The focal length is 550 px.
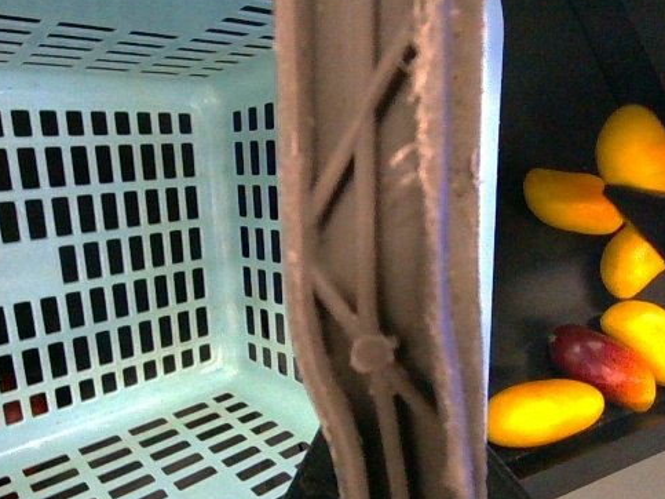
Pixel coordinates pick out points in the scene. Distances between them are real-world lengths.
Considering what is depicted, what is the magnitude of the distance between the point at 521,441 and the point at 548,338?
12.3 cm

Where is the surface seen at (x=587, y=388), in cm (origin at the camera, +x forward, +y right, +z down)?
(53.9, 25.3, 13.8)

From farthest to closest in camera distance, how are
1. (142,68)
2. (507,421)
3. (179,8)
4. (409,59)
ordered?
(507,421) → (142,68) → (179,8) → (409,59)

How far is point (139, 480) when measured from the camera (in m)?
0.278

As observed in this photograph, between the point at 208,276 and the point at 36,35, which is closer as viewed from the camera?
the point at 36,35

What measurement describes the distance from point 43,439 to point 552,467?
0.436m

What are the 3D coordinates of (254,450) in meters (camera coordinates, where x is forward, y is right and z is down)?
(0.298, -0.043, 0.111)

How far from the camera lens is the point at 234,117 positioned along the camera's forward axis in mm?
330

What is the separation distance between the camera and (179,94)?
1.065ft

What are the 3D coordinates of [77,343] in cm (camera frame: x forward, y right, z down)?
(31.2, -14.7, 5.5)

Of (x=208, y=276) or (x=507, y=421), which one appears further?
(x=507, y=421)

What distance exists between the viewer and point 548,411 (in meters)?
0.508

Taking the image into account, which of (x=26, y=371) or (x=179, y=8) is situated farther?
(x=26, y=371)

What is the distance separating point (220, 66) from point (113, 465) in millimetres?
222

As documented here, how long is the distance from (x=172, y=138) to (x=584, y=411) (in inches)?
17.55

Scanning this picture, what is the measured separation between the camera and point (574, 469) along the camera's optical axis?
20.42 inches

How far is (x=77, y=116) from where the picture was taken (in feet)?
0.969

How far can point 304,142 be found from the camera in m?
0.071

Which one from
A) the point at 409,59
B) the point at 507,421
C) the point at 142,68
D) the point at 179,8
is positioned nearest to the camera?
the point at 409,59

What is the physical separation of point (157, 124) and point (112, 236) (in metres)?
0.070

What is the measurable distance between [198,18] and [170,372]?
0.218 m

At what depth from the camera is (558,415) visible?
0.509m

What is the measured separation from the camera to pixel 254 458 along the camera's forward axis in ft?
0.960
